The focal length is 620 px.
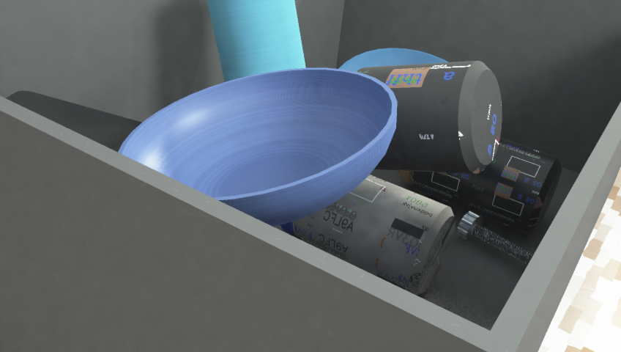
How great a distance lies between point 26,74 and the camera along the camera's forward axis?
46.4 cm

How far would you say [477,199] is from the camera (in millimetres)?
615

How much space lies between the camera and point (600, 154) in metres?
0.31

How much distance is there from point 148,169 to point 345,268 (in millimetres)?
97

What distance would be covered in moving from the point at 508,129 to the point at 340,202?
0.36 meters

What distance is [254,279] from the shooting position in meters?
0.24

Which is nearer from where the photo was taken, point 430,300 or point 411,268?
point 411,268

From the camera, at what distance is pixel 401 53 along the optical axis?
1.853 feet

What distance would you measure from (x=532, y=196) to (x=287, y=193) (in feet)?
1.20

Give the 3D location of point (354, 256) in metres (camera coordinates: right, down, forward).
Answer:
(0.037, 0.067, 0.516)

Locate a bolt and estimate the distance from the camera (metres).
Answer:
[474, 229], 0.600 metres

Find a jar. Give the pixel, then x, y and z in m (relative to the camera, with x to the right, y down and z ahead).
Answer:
[442, 116], at (0.082, -0.037, 0.387)

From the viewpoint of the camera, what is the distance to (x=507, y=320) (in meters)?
0.20

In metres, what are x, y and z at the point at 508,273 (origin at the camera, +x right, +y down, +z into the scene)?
(0.183, 0.090, 0.574)

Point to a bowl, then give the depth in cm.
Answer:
[272,139], 42.1 cm

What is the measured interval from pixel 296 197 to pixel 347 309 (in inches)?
3.47

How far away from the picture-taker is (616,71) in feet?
2.26

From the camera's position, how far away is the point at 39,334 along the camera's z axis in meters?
0.37

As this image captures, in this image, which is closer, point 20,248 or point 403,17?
point 20,248

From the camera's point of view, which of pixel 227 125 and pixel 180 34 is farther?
pixel 180 34
